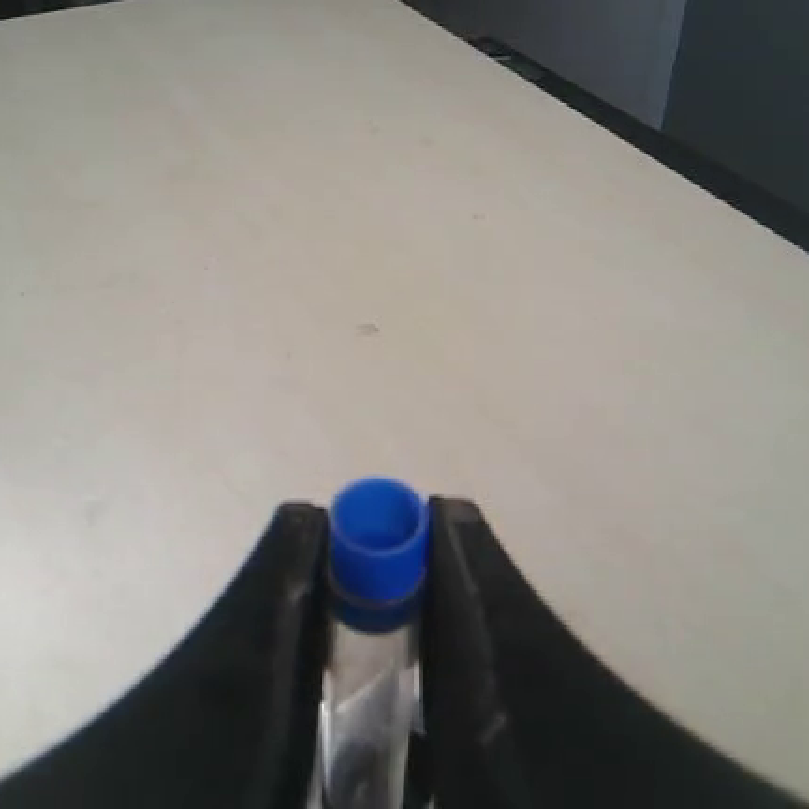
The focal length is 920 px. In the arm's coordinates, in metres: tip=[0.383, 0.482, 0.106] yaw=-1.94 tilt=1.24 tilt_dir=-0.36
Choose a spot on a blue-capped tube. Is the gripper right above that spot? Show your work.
Blue-capped tube: at (379, 555)
Going straight down, the gripper lands at: (377, 566)
Gap right in the image: about 0.000 m
Gap up in the image: about -0.008 m
Image right, in the arm's axes = (cos(yaw), sin(yaw)) = (cos(-1.94), sin(-1.94)) = (-0.361, -0.933)
Image up, in the arm's axes = (-sin(yaw), cos(yaw)) = (0.933, -0.361)
Move = gap right * image right + gap up * image up = 0.000 * (-0.361, -0.933) + (-0.008) * (0.933, -0.361) = (-0.007, 0.003) m
Target = tip + move = (0.383, 0.482) + (-0.007, 0.003) = (0.376, 0.485) m
Length of the move = sqrt((-0.007)^2 + 0.003^2) = 0.008 m
Lined up (within 0.02 m)? 0.008 < 0.02, so yes
